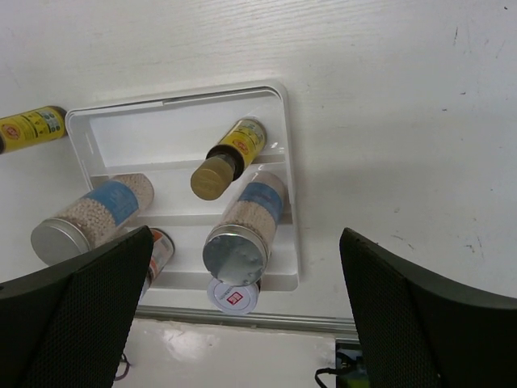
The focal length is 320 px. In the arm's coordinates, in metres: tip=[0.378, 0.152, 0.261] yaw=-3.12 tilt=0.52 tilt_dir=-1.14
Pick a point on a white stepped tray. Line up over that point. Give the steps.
White stepped tray: pixel (160, 137)
Where the gripper would land: (301, 129)
Error right in the image ≈ -0.180 m
Error up in the image ≈ -0.016 m
Image right, in the arm's axes = (cos(yaw), sin(yaw)) = (cos(-3.12), sin(-3.12)) = (-1.000, -0.022)
Image up, in the arm's axes = (-sin(yaw), cos(yaw)) = (0.022, -1.000)
Move = error right × image right + error up × image up = -0.180 × (-1.000, -0.022) + (-0.016) × (0.022, -1.000) = (0.180, 0.020) m
Goal = tip + move = (0.378, 0.152) + (0.180, 0.020) = (0.558, 0.172) m
Distance to move = √(0.180² + 0.020²) = 0.181 m
Lined up before the move (within 0.02 m)? 0.181 ≥ 0.02, so no
